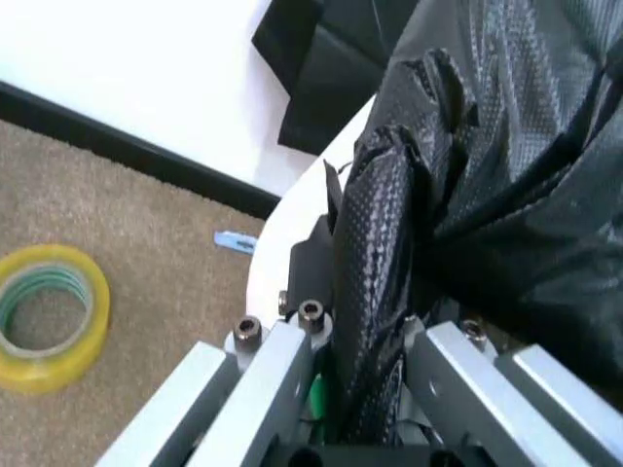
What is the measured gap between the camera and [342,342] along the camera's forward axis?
90 mm

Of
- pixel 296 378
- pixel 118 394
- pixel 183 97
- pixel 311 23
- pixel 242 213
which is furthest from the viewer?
pixel 242 213

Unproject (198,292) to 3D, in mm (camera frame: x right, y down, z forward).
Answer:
(-172, 65, 482)

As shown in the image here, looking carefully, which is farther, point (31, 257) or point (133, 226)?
point (133, 226)

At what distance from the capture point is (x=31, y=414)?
0.335 metres

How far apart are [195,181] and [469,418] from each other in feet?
1.724

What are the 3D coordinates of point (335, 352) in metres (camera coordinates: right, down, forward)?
(0.008, 0.026, 0.092)

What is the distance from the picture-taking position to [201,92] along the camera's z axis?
0.438 metres

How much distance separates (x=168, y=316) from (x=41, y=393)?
147 mm

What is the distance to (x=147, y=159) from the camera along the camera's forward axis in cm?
49.8

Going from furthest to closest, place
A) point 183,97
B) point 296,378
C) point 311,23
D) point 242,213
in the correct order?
point 242,213 → point 183,97 → point 311,23 → point 296,378

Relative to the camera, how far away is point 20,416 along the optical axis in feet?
1.086

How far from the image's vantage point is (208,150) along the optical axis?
501 mm

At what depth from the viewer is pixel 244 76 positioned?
423 mm

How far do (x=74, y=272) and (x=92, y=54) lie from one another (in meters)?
0.210

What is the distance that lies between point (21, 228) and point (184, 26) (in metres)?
0.284

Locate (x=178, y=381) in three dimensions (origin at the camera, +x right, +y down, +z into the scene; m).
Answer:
(-0.031, 0.026, 0.074)

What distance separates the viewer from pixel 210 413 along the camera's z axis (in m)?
0.076

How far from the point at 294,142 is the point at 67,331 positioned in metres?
0.323

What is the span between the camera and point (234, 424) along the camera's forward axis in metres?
0.064

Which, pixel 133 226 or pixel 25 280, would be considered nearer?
pixel 25 280

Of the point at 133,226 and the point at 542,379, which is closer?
the point at 542,379
